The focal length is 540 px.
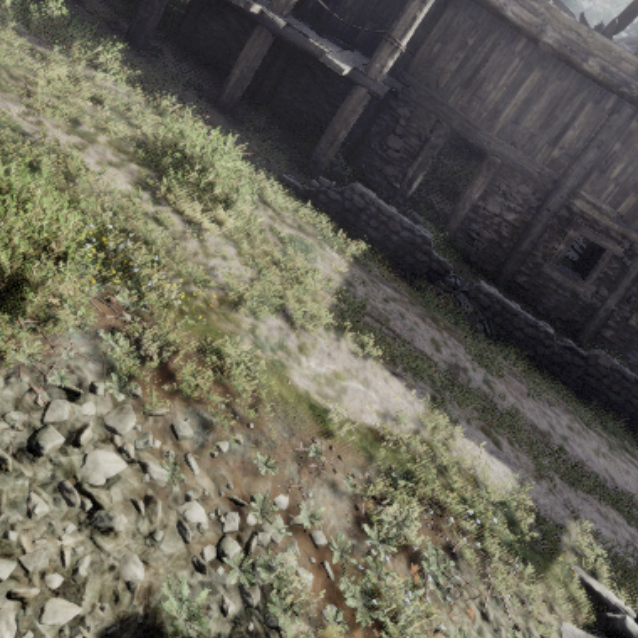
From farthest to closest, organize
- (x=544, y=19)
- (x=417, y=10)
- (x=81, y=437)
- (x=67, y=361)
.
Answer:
(x=544, y=19) → (x=417, y=10) → (x=67, y=361) → (x=81, y=437)

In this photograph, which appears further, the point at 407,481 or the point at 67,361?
the point at 407,481

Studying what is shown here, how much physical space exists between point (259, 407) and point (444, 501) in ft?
6.90

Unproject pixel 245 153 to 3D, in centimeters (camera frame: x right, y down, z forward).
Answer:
(-128, -296, 925)

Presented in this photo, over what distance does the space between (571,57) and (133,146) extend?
9473 mm

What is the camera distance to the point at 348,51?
35.2 feet

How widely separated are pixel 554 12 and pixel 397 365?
9.09 meters

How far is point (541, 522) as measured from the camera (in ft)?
20.3

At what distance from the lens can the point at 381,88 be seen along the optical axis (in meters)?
10.1

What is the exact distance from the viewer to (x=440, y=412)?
21.3 ft

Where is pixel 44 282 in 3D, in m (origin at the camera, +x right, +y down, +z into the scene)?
(-2.22, -0.32, 4.43)

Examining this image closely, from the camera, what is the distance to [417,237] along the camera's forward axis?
387 inches

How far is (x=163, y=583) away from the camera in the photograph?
3.55 metres

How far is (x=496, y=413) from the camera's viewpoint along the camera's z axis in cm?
750

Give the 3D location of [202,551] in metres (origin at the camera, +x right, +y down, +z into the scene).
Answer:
(-0.78, 1.54, 3.89)

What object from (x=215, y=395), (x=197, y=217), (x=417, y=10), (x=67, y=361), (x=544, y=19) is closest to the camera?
(x=67, y=361)

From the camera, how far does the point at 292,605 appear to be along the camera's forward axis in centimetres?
398

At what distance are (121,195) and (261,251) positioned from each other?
75.5 inches

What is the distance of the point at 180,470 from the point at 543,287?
11193mm

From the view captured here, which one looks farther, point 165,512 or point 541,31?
point 541,31

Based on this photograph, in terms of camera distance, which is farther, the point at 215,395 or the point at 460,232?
the point at 460,232

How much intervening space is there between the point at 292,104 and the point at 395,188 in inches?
129

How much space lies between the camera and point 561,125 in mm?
11594
